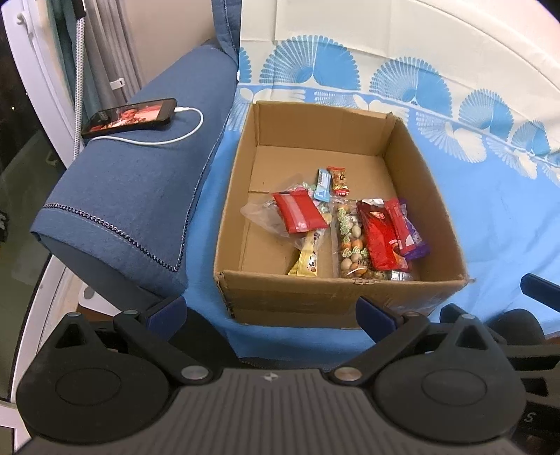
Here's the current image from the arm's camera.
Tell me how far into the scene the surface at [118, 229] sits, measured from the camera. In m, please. 0.260 meters
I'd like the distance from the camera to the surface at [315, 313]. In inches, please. 11.6 inches
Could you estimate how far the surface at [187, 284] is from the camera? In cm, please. 36.1 centimeters
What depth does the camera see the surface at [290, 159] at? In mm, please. 481 millimeters
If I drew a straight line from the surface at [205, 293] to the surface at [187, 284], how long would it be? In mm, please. 31 millimeters
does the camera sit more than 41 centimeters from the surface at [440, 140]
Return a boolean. True
